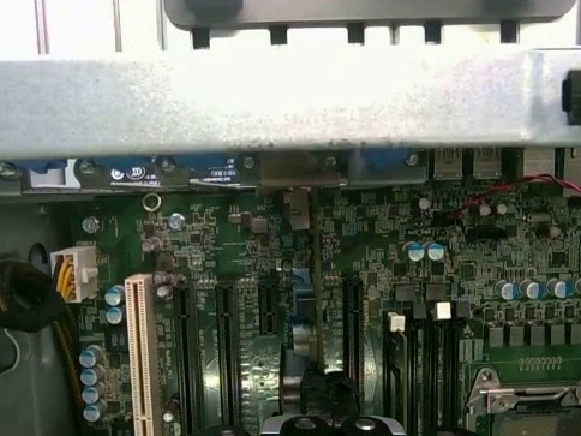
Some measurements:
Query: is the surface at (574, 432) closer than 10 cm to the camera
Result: no
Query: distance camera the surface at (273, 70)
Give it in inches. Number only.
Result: 3.1
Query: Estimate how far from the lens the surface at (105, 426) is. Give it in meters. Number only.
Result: 0.232
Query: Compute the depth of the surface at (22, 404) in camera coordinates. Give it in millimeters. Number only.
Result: 196
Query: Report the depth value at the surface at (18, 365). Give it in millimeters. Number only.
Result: 196
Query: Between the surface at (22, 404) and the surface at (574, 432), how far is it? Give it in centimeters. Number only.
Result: 26.3
